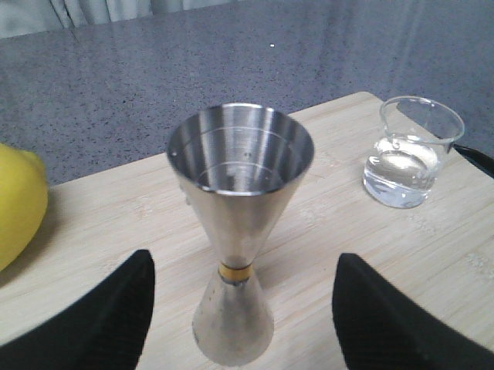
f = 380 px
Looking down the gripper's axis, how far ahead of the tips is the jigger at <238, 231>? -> Close to 0.006 metres.
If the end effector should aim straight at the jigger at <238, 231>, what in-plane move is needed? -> That's 0.002 metres to the left and 0.013 metres up.
